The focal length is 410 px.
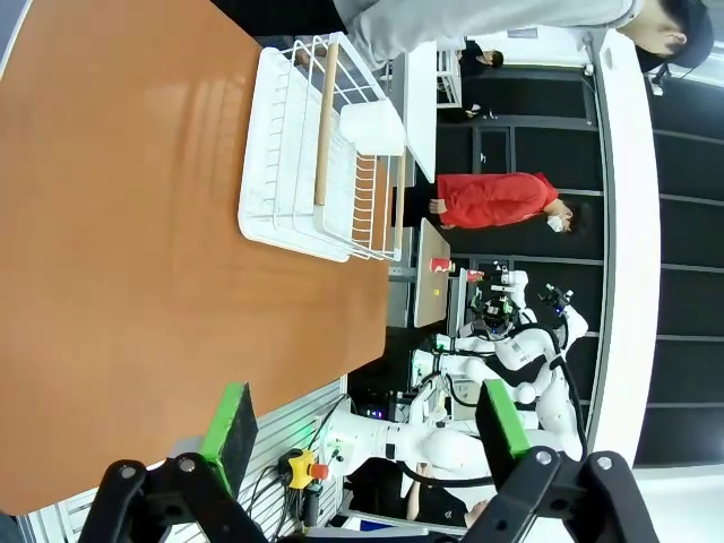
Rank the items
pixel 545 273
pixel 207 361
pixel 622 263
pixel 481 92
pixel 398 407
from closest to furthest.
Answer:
pixel 207 361, pixel 398 407, pixel 622 263, pixel 545 273, pixel 481 92

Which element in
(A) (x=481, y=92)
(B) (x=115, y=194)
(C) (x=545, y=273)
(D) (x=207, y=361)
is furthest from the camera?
(A) (x=481, y=92)

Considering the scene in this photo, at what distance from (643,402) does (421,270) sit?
11.221ft

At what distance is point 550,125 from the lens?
4.48m

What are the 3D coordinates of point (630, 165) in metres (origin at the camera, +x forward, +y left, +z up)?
(3.778, -3.004, 1.250)

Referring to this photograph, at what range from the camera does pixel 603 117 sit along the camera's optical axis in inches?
157.69

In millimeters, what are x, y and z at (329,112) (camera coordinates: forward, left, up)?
(512, 42, 218)

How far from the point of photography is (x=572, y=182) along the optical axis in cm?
433.4

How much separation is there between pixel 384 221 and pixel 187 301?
2.766 feet

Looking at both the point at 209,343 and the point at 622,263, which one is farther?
the point at 622,263

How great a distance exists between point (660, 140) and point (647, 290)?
5.854 feet

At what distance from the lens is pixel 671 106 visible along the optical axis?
3638 millimetres

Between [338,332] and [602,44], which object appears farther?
[602,44]

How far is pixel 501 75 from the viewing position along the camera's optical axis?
476.7 cm

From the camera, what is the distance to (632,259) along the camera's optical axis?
3.74m

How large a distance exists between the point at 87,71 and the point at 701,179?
5.42 meters

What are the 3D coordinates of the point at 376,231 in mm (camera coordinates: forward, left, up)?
(1175, -42, 133)

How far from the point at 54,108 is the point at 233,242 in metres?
0.32

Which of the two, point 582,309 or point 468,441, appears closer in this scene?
point 468,441

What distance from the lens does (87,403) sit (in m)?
0.32

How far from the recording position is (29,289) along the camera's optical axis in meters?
0.27

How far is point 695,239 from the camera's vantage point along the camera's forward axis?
355.0 centimetres

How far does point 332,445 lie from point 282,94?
895mm
